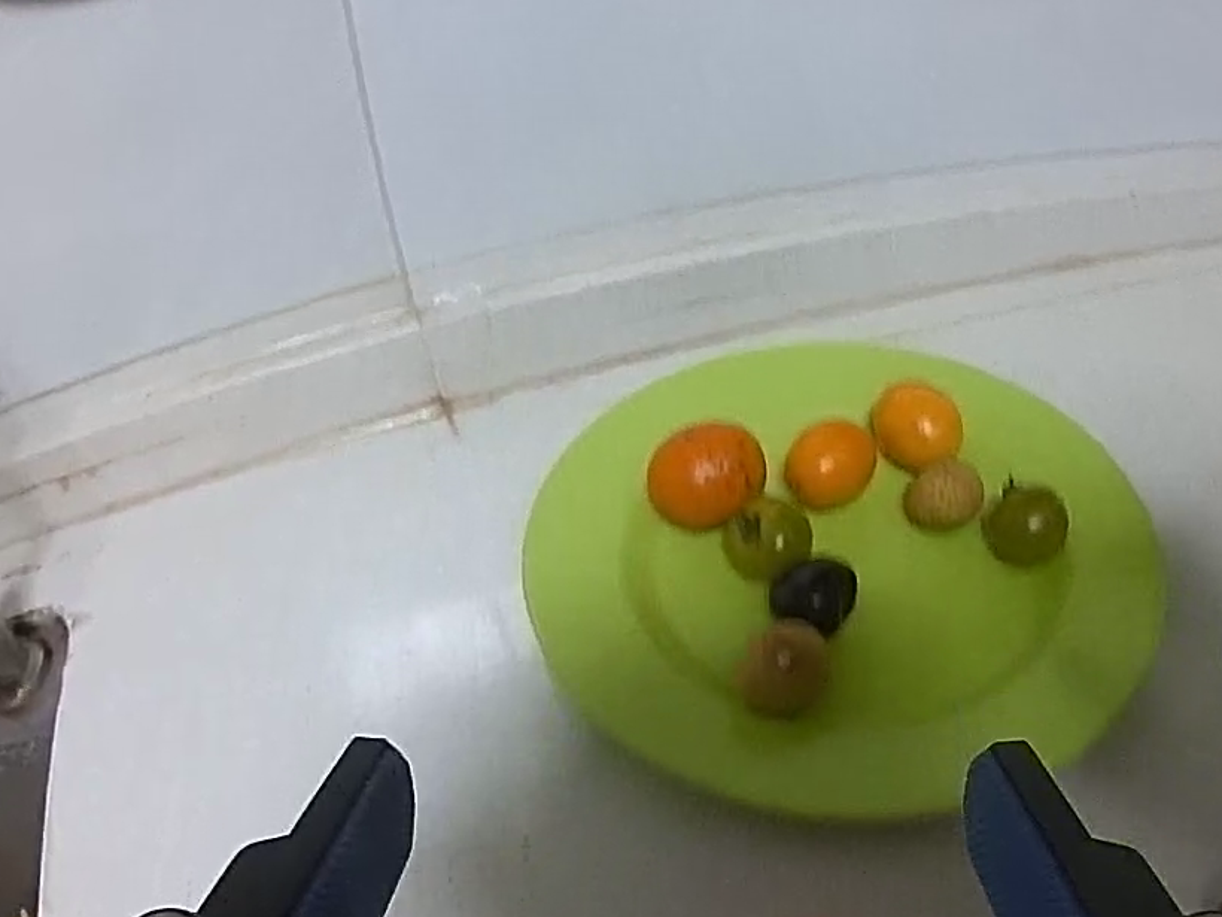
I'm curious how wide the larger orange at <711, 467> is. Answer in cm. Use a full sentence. For the larger orange at <711, 467>, the width is 4.1cm.
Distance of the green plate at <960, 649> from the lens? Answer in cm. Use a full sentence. From the viewpoint of this photo, the green plate at <960, 649> is 27.6cm away.
